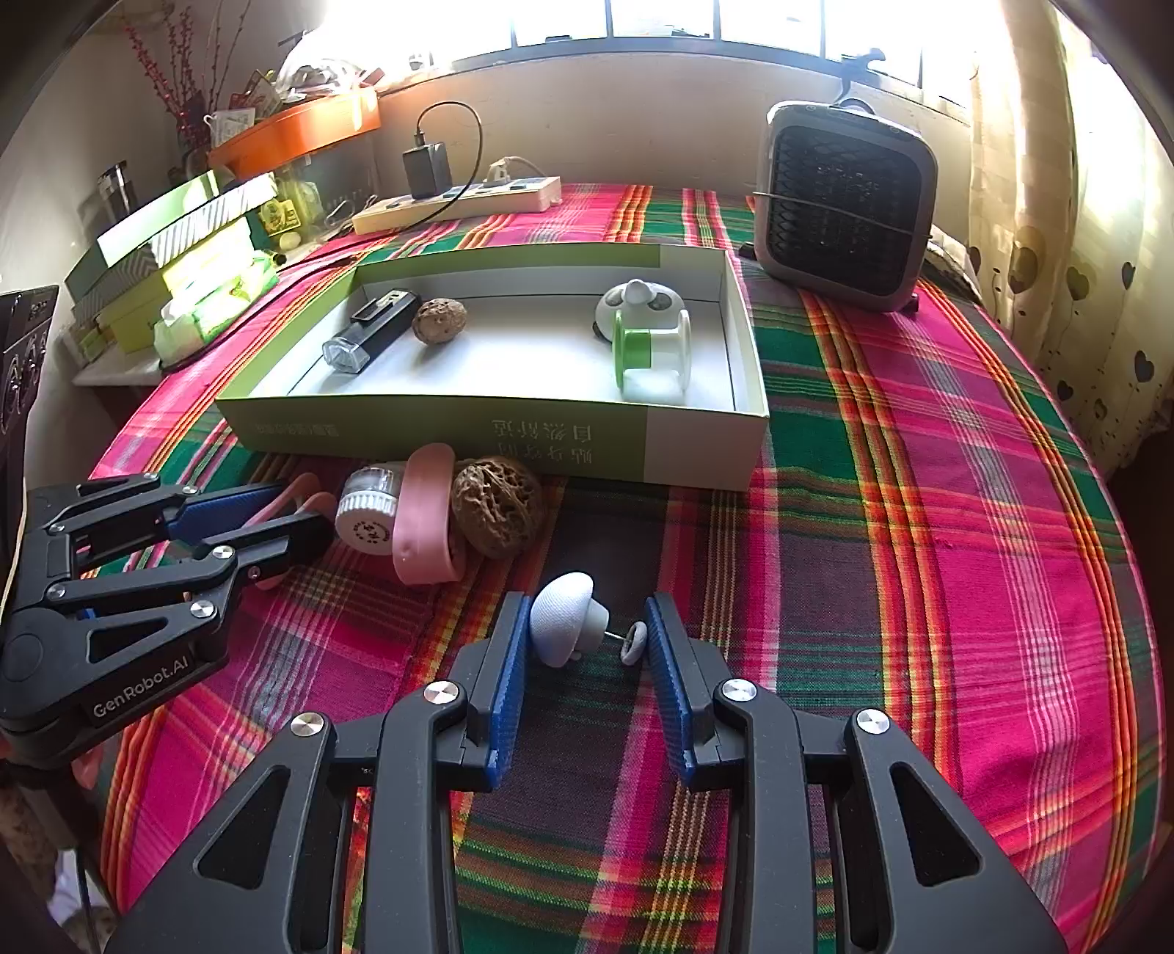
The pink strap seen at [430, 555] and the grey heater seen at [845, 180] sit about 288 mm from each other.
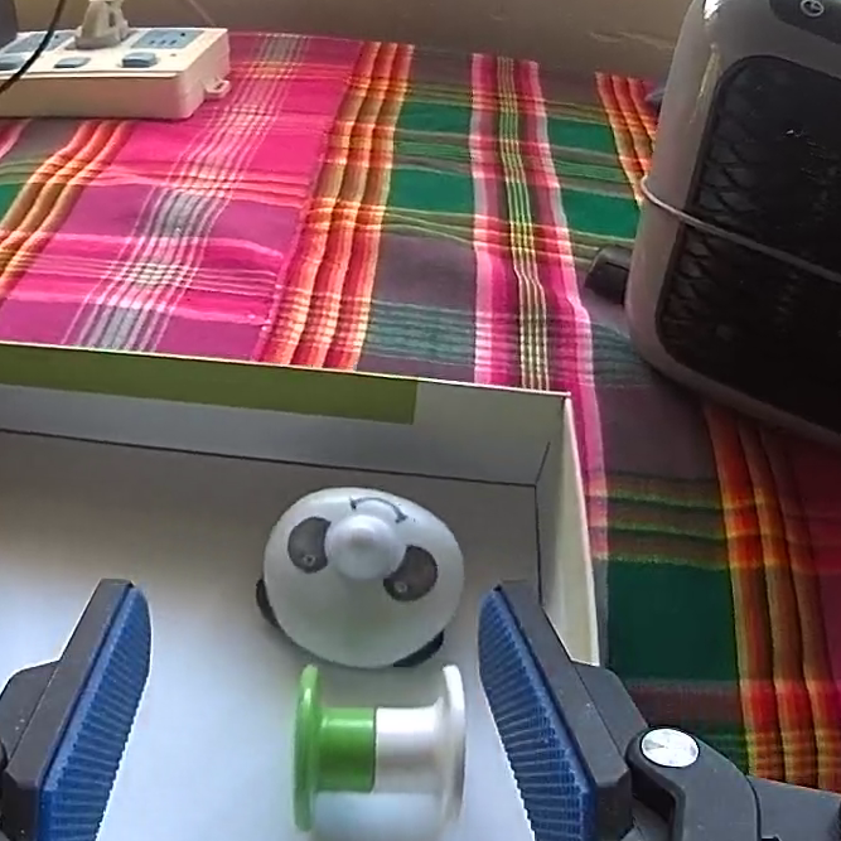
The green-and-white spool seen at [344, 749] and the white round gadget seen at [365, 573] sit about 42 mm from each other.
